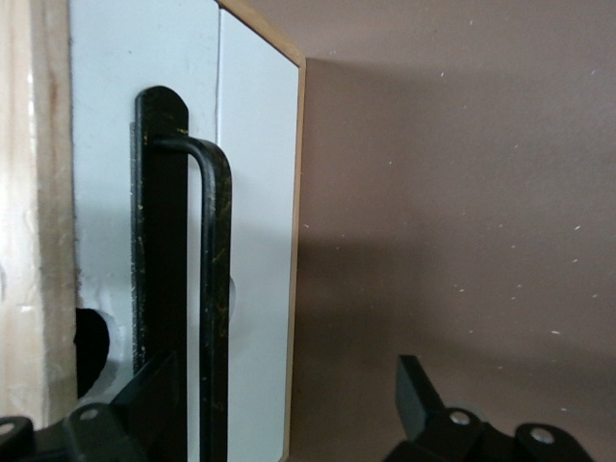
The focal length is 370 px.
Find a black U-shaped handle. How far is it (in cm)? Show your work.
Pixel: (164, 143)
Edges: (134, 274), (228, 274)
Size in the image = 228 − 134 = 94 px
True size ≈ 3.8 cm
Distance from the camera = focal length × true size ÷ size in the image = 370 × 3.8 ÷ 94 = 15.0 cm
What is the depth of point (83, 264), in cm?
13.0
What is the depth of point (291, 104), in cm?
28.0
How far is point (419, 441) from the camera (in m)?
0.089
